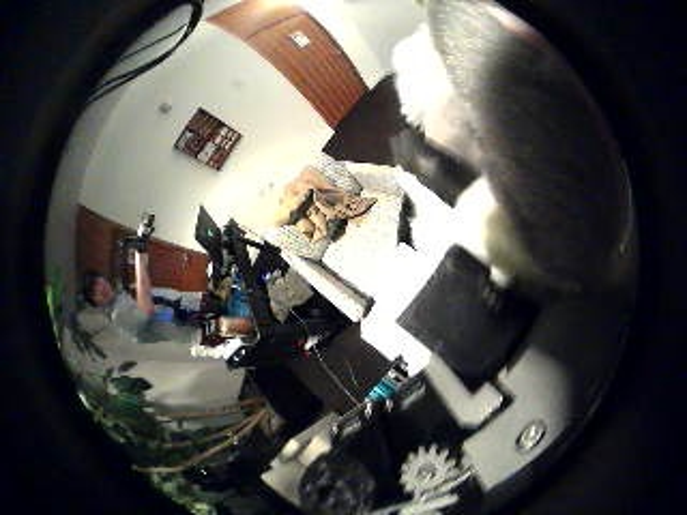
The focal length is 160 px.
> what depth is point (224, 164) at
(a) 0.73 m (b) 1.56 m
b
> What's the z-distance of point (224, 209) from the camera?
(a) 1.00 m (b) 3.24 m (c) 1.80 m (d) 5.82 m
c
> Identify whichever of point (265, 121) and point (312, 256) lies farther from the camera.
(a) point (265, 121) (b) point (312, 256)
a
